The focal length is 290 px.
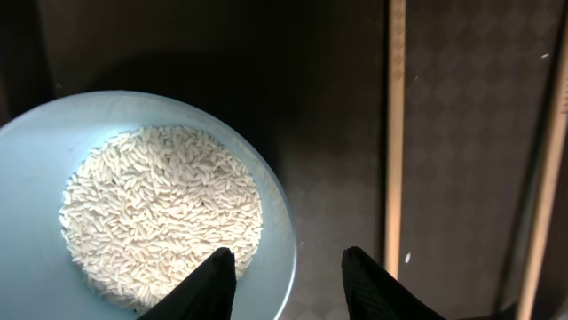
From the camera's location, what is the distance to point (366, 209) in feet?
0.54

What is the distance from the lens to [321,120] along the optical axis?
0.15 meters

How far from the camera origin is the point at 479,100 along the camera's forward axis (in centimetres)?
15.9

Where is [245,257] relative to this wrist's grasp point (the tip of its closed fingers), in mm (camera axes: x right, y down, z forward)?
(-20, 16, 52)

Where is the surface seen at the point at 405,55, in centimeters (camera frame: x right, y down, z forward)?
(6.2, -5.5, 14.9)

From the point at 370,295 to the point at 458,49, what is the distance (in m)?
0.14

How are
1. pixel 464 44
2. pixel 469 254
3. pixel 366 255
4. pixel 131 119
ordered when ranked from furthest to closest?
1. pixel 469 254
2. pixel 464 44
3. pixel 131 119
4. pixel 366 255

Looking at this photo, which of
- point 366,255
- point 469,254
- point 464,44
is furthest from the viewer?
point 469,254

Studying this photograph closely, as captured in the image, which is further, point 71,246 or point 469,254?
point 469,254

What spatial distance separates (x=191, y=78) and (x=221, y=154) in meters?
0.04

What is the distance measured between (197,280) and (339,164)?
10.3 cm

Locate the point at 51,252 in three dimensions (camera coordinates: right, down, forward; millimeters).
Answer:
(-105, 41, 127)

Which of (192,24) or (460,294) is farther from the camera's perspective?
(460,294)

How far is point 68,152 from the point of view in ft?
0.40

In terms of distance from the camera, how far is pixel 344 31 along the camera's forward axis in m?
0.14

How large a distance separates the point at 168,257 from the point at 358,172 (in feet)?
0.35

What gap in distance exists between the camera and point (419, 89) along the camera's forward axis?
154 mm

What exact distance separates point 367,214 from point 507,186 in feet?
0.29

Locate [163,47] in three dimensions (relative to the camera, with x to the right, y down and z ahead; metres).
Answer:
(-0.057, -0.053, 0.134)

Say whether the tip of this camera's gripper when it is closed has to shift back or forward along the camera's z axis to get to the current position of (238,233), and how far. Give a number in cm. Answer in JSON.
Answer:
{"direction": "forward", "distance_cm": 5.0}

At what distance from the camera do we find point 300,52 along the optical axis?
14.2cm

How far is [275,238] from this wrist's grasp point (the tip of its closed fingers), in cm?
4.1

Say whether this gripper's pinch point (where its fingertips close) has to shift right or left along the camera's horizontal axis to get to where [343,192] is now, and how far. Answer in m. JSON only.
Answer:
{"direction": "right", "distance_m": 0.032}

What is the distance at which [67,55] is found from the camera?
13.0 cm

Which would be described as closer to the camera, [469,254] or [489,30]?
[489,30]

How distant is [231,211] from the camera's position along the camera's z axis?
0.14m

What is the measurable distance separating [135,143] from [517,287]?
0.813 ft
